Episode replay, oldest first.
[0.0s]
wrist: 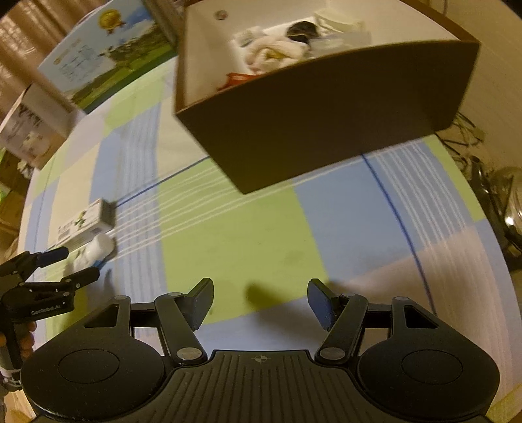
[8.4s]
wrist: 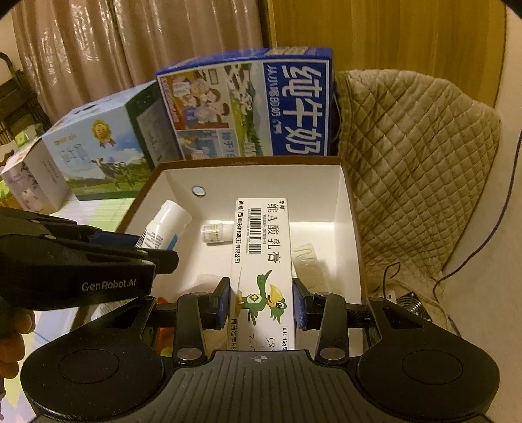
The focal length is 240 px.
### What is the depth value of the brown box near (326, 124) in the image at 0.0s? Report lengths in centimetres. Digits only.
16.6

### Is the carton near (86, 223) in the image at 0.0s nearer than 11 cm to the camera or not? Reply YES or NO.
NO

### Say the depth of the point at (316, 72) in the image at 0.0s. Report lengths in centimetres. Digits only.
12.1

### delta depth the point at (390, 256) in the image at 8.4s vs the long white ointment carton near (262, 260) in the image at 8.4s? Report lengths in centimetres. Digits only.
45.2

